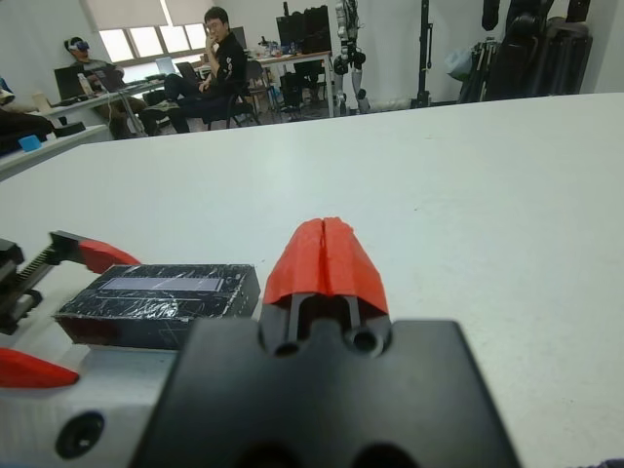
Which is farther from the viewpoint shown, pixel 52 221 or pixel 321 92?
pixel 321 92

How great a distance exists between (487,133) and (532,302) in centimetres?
33.8

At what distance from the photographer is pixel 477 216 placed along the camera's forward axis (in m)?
0.25

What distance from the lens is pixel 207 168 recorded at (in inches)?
18.48

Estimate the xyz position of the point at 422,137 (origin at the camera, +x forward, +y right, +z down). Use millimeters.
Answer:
(440, 153, -173)

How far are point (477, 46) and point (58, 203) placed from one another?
3007 millimetres

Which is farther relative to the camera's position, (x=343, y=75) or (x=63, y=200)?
(x=343, y=75)

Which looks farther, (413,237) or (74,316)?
(413,237)

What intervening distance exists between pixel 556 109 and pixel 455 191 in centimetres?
35.3

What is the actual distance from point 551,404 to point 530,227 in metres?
0.15

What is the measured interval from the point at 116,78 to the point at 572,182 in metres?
3.61

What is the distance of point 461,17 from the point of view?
2.56 m

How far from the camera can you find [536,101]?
0.52 meters

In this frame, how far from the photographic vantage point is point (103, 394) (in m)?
0.16

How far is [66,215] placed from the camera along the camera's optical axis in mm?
388

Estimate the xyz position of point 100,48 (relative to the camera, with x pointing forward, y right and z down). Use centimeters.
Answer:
(301.5, -234.2, -217.1)

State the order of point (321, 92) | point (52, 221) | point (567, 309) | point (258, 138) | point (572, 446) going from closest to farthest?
1. point (572, 446)
2. point (567, 309)
3. point (52, 221)
4. point (258, 138)
5. point (321, 92)

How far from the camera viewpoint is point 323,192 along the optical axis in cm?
33.5

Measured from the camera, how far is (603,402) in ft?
0.41

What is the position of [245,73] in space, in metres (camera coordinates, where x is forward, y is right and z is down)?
(2.622, -0.687, -1.616)

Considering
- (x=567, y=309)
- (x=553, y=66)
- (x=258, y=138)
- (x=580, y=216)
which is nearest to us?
(x=567, y=309)

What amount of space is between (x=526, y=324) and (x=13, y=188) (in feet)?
2.71

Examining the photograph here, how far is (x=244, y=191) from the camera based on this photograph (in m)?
0.37
